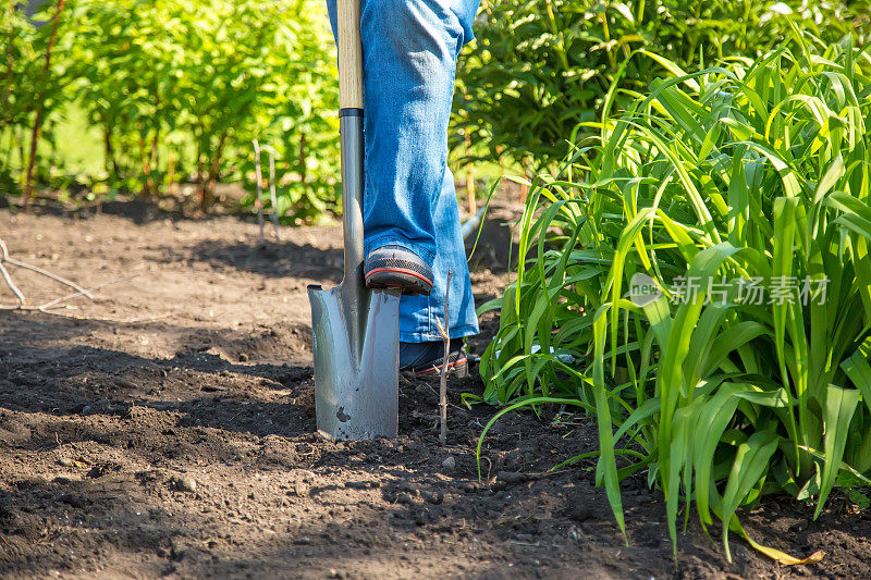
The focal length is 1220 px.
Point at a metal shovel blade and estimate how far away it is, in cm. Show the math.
Location: (354, 325)
Endpoints: (351, 110), (357, 436)
Span in the image = sqrt((357 - 351)^2 + (436 - 110)^2) = 326 px
Real span: about 50.6 cm
Depth = focal length * real span / span in the image = 1220 * 50.6 / 326 = 189.4 cm
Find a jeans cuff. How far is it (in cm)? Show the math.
Location: (436, 336)
Endpoints: (400, 338), (478, 331)
Span in the image = sqrt((478 - 400)^2 + (338 - 331)^2) = 78 px
Real span: about 14.1 cm
Depth = focal length * real span / span in the image = 1220 * 14.1 / 78 = 220.5 cm
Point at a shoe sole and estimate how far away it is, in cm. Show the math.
Location: (399, 280)
Endpoints: (366, 275), (431, 285)
Span in the image = sqrt((431 - 366)^2 + (285 - 275)^2) = 66 px
Real span: about 10.3 cm
Depth = focal length * real span / span in the image = 1220 * 10.3 / 66 = 190.4 cm
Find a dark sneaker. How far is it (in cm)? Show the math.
Location: (397, 270)
Endpoints: (366, 262), (431, 280)
Span in the image = sqrt((431 - 366)^2 + (280 - 262)^2) = 67 px
Real span: about 10.6 cm
Depth = focal length * real span / span in the image = 1220 * 10.6 / 67 = 193.0 cm
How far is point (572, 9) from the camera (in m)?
2.638
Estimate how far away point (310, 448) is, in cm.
182.1
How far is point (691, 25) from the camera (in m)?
2.608
